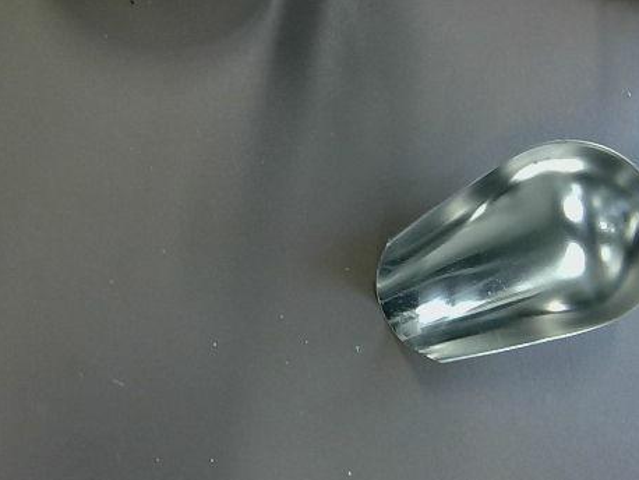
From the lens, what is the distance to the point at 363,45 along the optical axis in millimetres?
378

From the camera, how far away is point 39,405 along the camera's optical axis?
0.330m

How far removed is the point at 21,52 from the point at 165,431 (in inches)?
8.75

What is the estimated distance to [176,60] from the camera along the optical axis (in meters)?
0.367

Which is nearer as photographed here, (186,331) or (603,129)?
(186,331)

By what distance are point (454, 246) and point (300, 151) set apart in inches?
3.96

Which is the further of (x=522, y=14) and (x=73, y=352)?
(x=522, y=14)

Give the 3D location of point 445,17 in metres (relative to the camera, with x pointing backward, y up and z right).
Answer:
(-0.385, 0.135, 0.076)

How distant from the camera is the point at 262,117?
36.5 cm

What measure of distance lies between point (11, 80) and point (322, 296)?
0.685ft

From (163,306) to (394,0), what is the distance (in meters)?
0.224

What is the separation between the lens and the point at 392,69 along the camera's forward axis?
377mm

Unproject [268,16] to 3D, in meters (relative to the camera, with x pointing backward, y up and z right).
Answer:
(-0.376, 0.132, -0.030)

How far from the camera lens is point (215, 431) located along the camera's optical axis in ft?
1.099

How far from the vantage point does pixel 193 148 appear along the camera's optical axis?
35.9 cm

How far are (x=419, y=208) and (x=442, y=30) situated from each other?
11.2 centimetres

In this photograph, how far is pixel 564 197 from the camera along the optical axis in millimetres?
337

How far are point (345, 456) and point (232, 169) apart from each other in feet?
0.542

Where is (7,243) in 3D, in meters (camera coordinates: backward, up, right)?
(-0.342, -0.002, -0.163)

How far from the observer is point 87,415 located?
13.05 inches

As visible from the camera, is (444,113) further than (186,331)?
Yes
